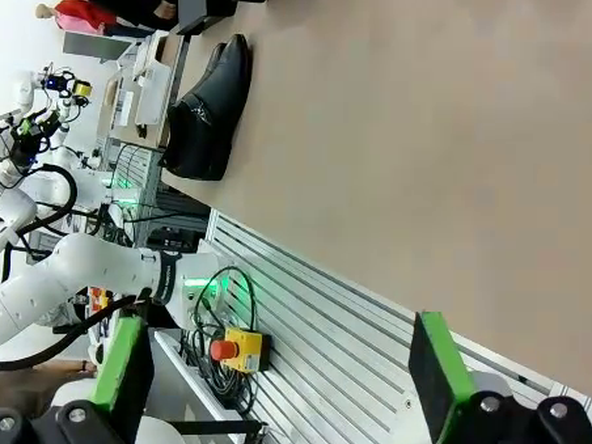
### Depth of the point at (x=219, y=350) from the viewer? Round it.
Roughly 85 cm from the viewpoint.

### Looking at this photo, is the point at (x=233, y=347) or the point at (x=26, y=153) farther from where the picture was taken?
Farther: the point at (x=26, y=153)

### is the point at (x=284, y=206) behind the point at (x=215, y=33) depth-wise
nope

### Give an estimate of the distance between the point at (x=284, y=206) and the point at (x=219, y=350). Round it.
Looks like 36 cm.

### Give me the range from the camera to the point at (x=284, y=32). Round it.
About 71 cm.

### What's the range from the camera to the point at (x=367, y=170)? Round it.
Roughly 49 cm from the viewpoint.

